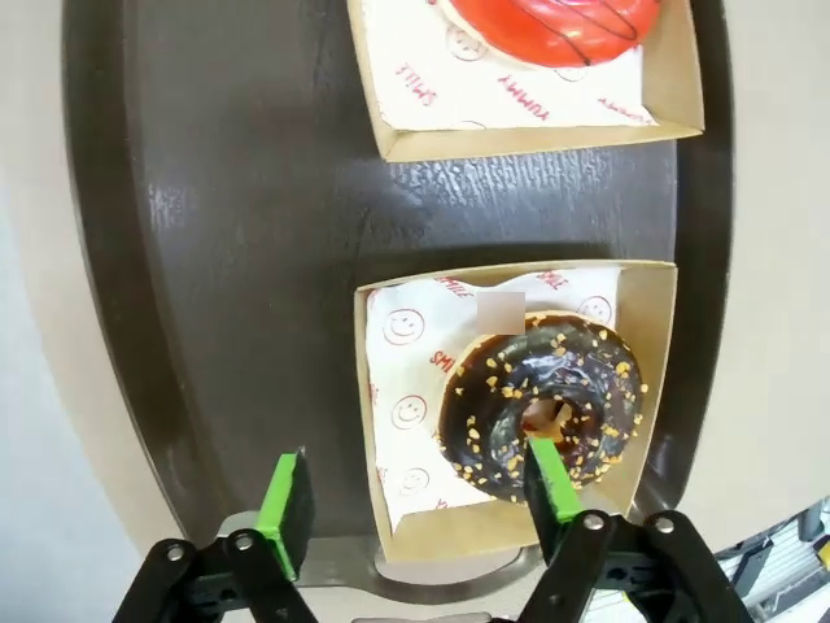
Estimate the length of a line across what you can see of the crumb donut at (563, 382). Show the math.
True size: about 9.3 cm
Opposite edges: (443, 455), (636, 361)
Size in pixels = sqrt((636 - 443)^2 + (455 - 361)^2) = 215 px
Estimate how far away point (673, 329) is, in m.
0.221
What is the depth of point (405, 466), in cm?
22.2
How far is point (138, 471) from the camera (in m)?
0.231
